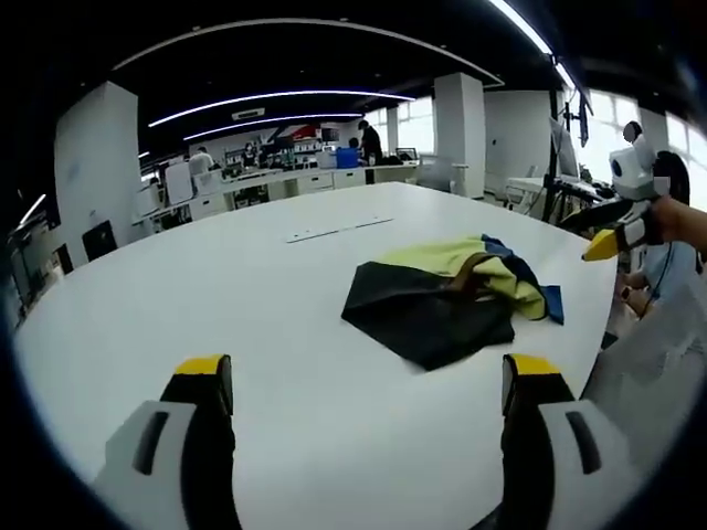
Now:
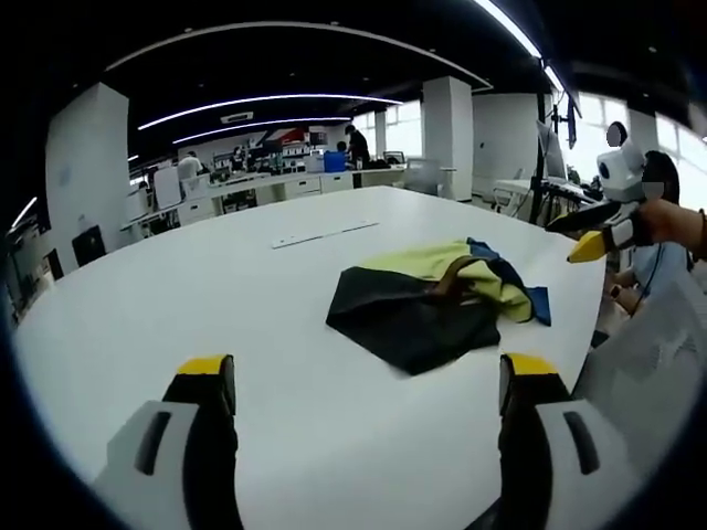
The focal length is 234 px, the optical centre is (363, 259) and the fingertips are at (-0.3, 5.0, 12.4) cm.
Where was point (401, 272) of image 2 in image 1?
[417, 267]
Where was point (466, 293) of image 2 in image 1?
[481, 289]
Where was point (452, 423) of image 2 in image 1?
[465, 420]
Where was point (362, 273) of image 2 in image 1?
[378, 268]
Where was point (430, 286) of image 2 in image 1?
[445, 282]
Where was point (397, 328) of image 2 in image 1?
[412, 323]
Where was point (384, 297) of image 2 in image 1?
[401, 292]
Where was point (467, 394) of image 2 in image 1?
[480, 391]
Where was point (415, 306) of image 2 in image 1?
[431, 302]
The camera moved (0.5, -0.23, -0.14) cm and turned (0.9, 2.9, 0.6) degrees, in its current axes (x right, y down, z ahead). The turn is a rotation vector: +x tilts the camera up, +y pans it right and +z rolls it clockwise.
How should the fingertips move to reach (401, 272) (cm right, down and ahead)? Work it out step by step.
In image 1: (417, 267)
Lens distortion: small
Without the rotation = (417, 267) rotated by (-0.9, -2.9, -0.6) degrees = (405, 270)
Parallax in x = 405 − 401 = 4 px, too small to triangulate
Estimated depth ≈ 31.3 cm
Right of the camera = (x − centre x) × depth / focal length = (401 − 363) × 31.3 / 234 = 5.1 cm
Down from the camera = (y − centre y) × depth / focal length = (272 − 259) × 31.3 / 234 = 1.7 cm
Offset = (right, down, depth) − fingertips = (5.1, 1.7, 31.3) − (-0.3, 5.0, 12.4) = (5.4, -3.3, 18.9) cm
Would the fingertips close on that exact spot? no
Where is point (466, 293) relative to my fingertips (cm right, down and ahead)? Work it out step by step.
In image 1: (481, 289)
Lens distortion: small
Without the rotation = (481, 289) rotated by (-0.9, -2.9, -0.6) degrees = (467, 291)
Parallax in y = 291 − 293 = -2 px, too small to triangulate
Estimated depth ≈ 30.5 cm
Right of the camera ≈ 14.6 cm
Down from the camera ≈ 4.8 cm
Offset = (right, down, depth) − fingertips = (14.6, 4.8, 30.5) − (-0.3, 5.0, 12.4) = (14.9, -0.2, 18.1) cm
Would the fingertips close on that exact spot? no
